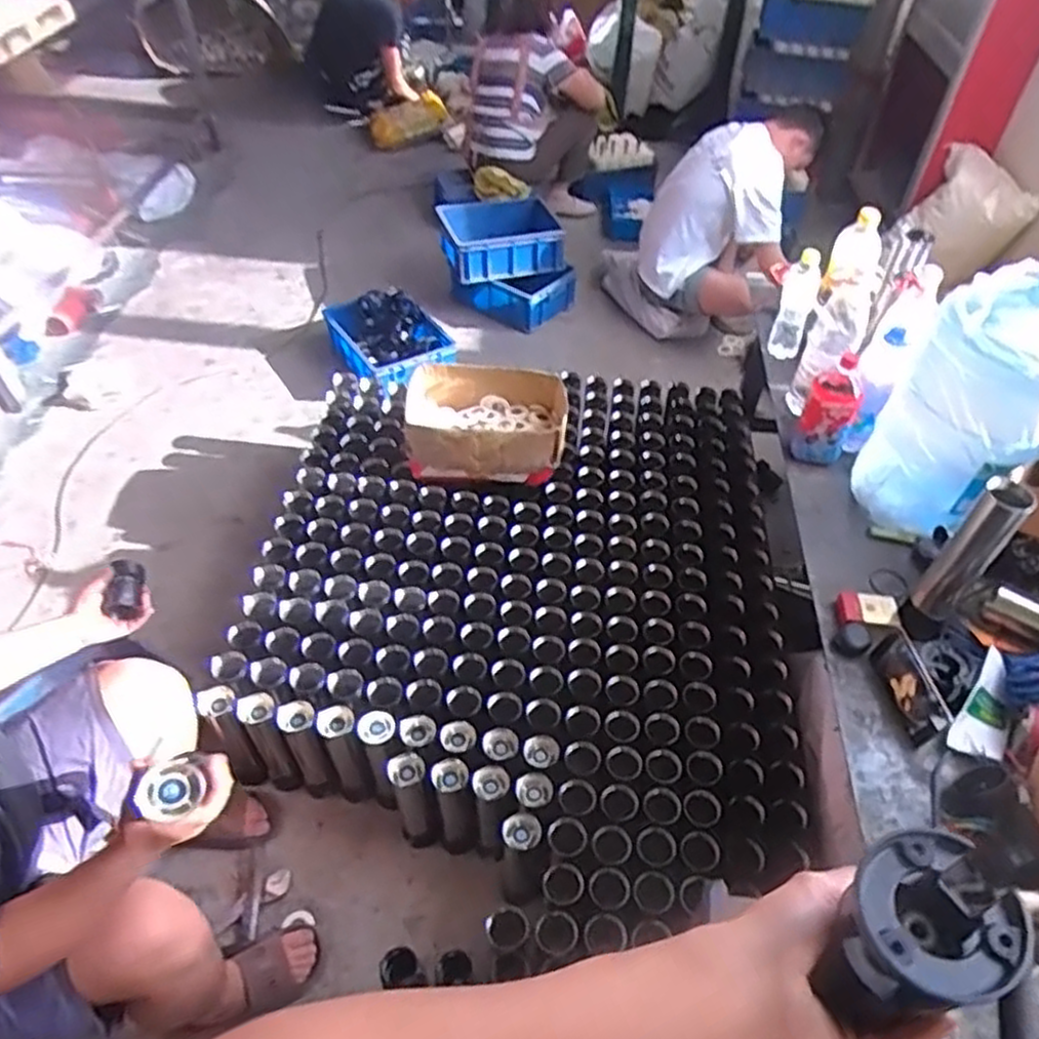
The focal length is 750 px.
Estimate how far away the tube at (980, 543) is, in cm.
109.9
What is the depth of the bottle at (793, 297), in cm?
161.7
